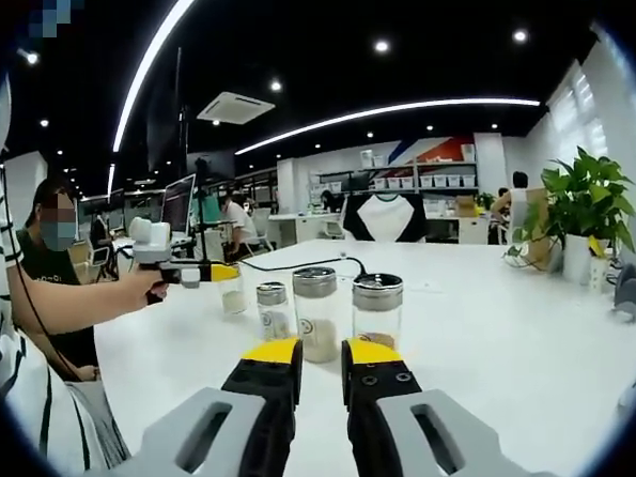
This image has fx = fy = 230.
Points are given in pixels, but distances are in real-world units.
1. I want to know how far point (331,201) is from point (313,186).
4.3 ft
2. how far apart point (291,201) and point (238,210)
11.1 ft
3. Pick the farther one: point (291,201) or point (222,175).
point (291,201)
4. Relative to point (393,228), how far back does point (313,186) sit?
15.1 ft
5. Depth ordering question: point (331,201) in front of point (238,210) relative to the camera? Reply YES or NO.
NO
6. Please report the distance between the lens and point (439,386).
0.6 ft
